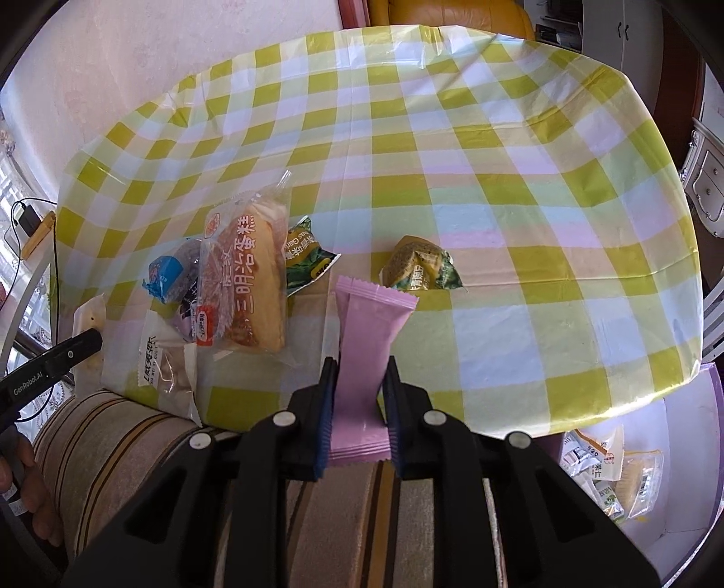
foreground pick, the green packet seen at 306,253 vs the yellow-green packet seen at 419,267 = the yellow-green packet
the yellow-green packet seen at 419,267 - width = 0.043 m
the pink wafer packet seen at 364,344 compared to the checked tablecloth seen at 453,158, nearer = the pink wafer packet
